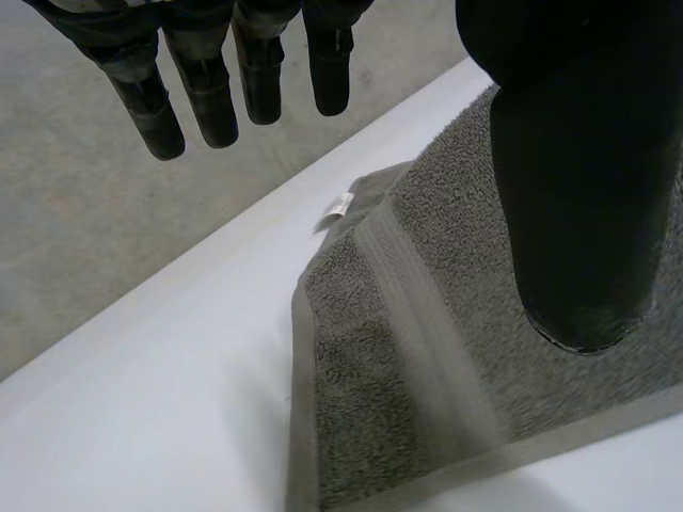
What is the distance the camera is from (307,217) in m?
0.52

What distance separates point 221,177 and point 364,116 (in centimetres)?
28.8

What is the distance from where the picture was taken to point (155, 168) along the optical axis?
2.023 ft

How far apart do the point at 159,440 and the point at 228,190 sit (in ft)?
1.51

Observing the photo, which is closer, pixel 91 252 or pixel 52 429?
pixel 52 429

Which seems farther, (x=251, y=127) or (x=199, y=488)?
(x=251, y=127)

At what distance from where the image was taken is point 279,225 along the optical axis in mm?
541

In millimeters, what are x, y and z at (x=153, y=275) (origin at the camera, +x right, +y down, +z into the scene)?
(-290, 25, 639)

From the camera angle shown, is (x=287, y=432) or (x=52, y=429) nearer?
(x=287, y=432)

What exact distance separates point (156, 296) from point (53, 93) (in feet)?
0.97

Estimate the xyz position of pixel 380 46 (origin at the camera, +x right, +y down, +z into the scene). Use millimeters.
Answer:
(69, -389, 759)

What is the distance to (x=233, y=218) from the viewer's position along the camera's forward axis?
0.69 meters

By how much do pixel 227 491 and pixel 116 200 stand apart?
1.666 ft

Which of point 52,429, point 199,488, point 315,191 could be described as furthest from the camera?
point 315,191

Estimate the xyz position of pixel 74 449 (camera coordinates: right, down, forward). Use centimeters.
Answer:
(-21.5, 15.3, 33.3)

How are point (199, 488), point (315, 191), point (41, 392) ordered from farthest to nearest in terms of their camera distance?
point (315, 191)
point (41, 392)
point (199, 488)

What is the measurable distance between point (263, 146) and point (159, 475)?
0.54 metres

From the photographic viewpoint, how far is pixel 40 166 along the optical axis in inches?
21.60

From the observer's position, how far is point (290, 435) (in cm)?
23.4

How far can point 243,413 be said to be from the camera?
26.7cm

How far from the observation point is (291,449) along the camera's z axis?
0.23 meters

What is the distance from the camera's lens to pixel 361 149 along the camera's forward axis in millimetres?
662

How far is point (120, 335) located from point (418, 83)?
680 mm
